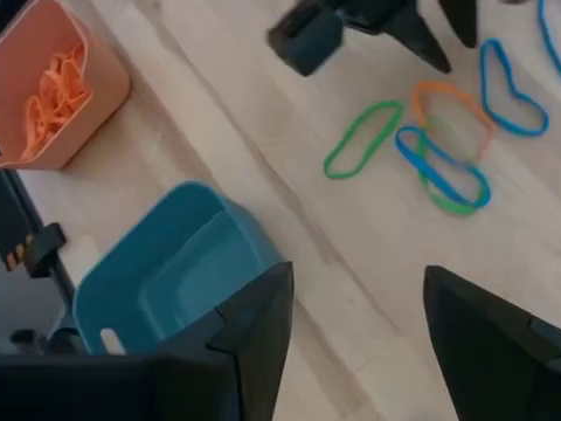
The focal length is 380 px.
From the camera's view, the hand is located, with respect to the orange basket at (46, 33), on the right.
Since the blue basket at (196, 250) won't move, the orange basket at (46, 33) must go to the right in the image to meet it.
the on-screen vertical direction for getting the blue basket at (196, 250) to the orange basket at (46, 33) is up
